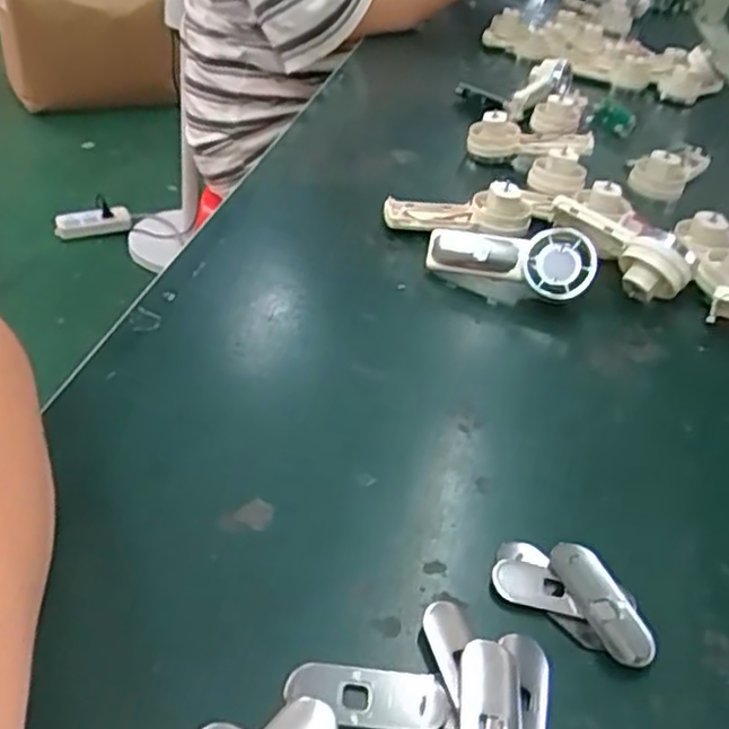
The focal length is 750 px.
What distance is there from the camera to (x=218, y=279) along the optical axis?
41.8 centimetres

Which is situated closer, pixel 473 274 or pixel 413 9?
pixel 473 274

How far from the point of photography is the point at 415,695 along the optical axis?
0.237 metres

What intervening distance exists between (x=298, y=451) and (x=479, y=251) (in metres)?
0.191

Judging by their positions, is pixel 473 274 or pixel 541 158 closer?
pixel 473 274

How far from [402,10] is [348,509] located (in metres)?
0.948

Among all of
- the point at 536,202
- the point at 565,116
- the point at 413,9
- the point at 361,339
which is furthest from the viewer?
the point at 413,9

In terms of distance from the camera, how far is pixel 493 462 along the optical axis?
0.326 metres

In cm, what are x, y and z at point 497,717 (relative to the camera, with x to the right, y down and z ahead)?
(4.1, 10.9, 23.0)

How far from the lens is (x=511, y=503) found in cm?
30.7

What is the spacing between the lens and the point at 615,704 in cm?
24.5

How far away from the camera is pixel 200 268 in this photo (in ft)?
1.374

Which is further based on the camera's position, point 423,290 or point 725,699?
point 423,290

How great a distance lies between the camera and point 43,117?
2.046 metres

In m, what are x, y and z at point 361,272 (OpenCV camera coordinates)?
(-0.002, -0.053, 0.433)

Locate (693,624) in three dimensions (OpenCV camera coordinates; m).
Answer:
(0.118, 0.094, 0.269)

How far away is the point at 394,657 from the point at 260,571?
0.056m

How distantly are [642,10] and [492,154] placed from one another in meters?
0.578

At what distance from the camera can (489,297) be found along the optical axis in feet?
1.434

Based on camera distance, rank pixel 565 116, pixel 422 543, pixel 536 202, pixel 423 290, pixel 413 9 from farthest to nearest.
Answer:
1. pixel 413 9
2. pixel 565 116
3. pixel 536 202
4. pixel 423 290
5. pixel 422 543

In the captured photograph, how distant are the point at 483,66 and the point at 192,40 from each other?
14.88 inches

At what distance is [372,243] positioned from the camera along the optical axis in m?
0.456

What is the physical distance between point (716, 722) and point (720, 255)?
296 millimetres
